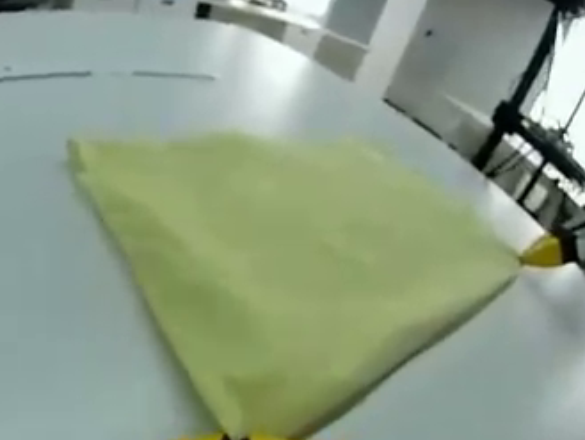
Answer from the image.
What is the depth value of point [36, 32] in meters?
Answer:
0.477
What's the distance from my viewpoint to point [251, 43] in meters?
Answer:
0.831
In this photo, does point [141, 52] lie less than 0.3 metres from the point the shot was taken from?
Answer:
No.
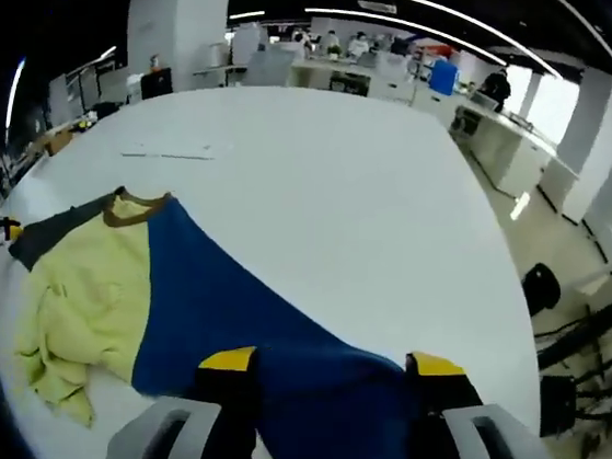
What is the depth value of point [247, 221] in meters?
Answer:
0.240
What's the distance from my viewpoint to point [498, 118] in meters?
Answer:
1.613
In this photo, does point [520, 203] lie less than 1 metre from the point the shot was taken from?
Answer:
No.
